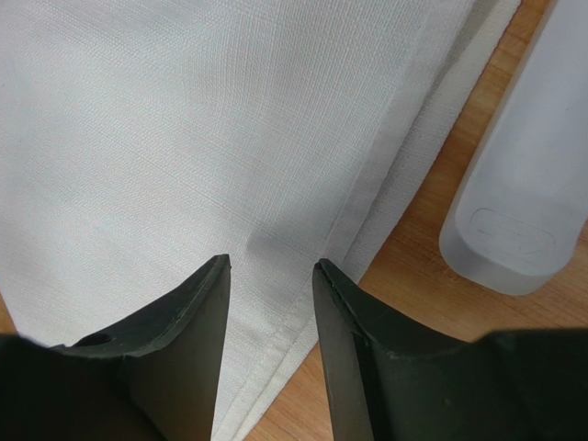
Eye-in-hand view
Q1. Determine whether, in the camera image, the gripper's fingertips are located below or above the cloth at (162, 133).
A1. Below.

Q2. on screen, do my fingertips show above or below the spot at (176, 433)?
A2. Above.

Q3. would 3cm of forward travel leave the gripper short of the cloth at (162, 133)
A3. Yes.

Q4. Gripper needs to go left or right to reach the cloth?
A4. Left.

